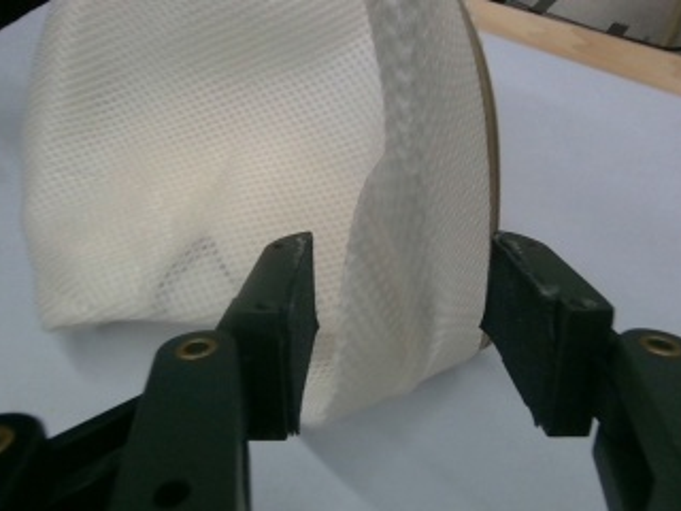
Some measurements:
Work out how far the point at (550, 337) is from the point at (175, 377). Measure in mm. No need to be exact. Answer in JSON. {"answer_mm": 57}
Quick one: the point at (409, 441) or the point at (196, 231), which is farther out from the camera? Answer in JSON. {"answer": "point at (196, 231)"}
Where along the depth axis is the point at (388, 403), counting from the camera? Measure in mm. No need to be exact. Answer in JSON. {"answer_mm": 214}
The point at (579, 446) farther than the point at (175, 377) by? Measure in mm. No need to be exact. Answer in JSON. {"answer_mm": 124}
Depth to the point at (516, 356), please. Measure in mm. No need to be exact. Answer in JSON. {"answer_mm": 85}
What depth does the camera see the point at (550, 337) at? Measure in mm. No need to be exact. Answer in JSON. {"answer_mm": 72}
